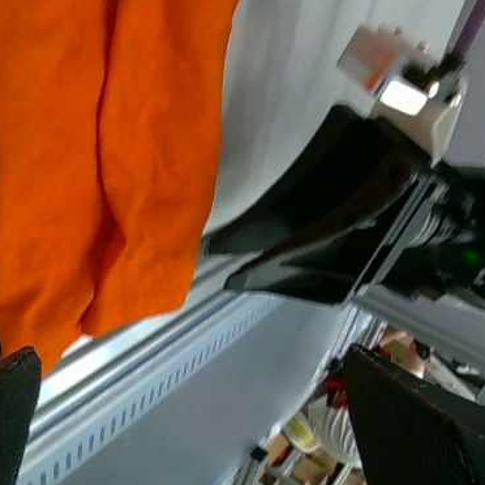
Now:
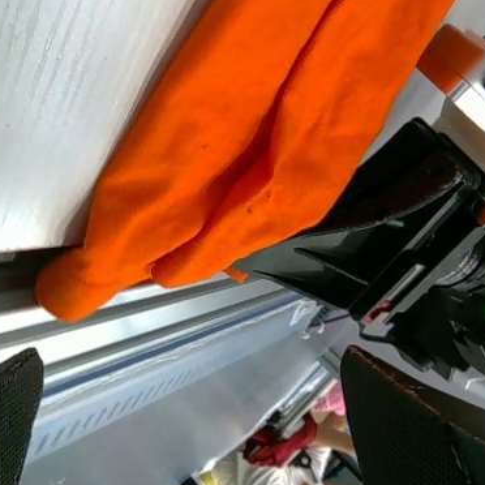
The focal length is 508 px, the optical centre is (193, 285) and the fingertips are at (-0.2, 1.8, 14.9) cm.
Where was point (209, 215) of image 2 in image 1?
[96, 278]
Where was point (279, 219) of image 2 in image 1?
[164, 246]
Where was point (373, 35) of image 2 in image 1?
[160, 96]
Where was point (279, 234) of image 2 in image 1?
[173, 256]
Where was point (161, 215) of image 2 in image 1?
[54, 299]
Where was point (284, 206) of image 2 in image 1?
[162, 236]
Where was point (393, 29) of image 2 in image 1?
[174, 85]
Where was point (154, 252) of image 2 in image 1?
[68, 322]
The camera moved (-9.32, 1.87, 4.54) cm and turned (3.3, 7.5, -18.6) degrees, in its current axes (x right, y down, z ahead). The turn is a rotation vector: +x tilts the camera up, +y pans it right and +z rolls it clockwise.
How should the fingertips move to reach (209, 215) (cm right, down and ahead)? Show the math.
Match in image 1: (96, 278)
Lens distortion: small
With the camera's turn undone = (96, 278) rotated by (-3.3, -7.5, 18.6) degrees = (29, 264)
Shift in x = 29 - 209 = -180 px
Pixels from centre = 29 - 193 = -164 px
Depth = (focal length * move right - pixels from centre * move ahead) / shift = (508 * (-9.32) - (-164) * 4.54) / (-180) = (-4734.56 - (-744.56)) / (-180) = -3990 / (-180) = 22.2 cm
Right of the camera = (x - centre x) * depth / focal length = (209 - 193) * 22.2 / 508 = 0.7 cm
Down from the camera = (y - centre y) * depth / focal length = (215 - 285) * 22.2 / 508 = -3.1 cm
Offset = (right, down, depth) - fingertips = (0.7, -3.1, 22.2) - (-0.2, 1.8, 14.9) = (0.9, -4.9, 7.3) cm
Would closing now pinch that exact spot? no
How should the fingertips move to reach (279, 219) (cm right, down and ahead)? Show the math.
Match in image 1: (164, 246)
Lens distortion: small
With the camera's turn undone = (164, 246) rotated by (-3.3, -7.5, 18.6) degrees = (107, 256)
Shift in x = 107 - 279 = -172 px
Pixels from centre = 107 - 193 = -86 px
Depth = (focal length * move right - pixels from centre * move ahead) / shift = (508 * (-9.32) - (-86) * 4.54) / (-172) = (-4734.56 - (-390.44)) / (-172) = -4344.12 / (-172) = 25.3 cm
Right of the camera = (x - centre x) * depth / focal length = (279 - 193) * 25.3 / 508 = 4.3 cm
Down from the camera = (y - centre y) * depth / focal length = (219 - 285) * 25.3 / 508 = -3.3 cm
Offset = (right, down, depth) - fingertips = (4.3, -3.3, 25.3) - (-0.2, 1.8, 14.9) = (4.5, -5.1, 10.4) cm
Would closing now pinch that exact spot? no
